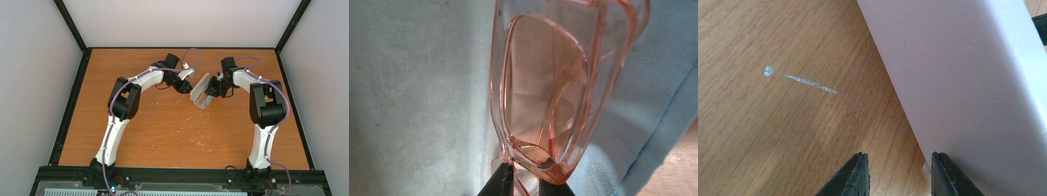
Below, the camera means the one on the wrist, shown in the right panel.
Query: Which way and how far, on each of its three axes, should the hand travel to reach the pale case @ (x=948, y=41)? In m, please.
Result: right: 0.014 / up: 0.051 / back: 0.001
